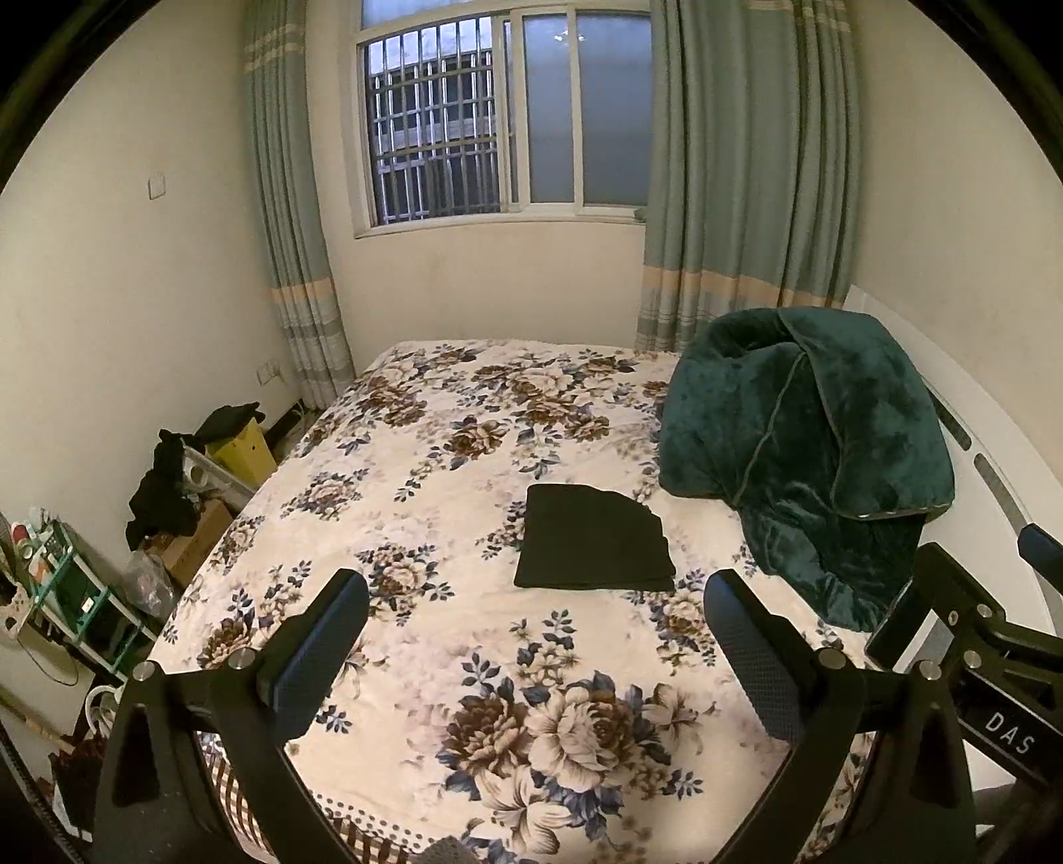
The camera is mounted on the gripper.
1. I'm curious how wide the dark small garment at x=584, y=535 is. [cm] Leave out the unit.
29.5
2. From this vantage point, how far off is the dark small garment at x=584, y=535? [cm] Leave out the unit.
81.4
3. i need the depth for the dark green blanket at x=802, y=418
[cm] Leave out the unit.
76.5
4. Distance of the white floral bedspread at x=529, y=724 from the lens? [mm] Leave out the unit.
520
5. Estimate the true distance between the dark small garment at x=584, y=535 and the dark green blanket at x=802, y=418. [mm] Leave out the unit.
558
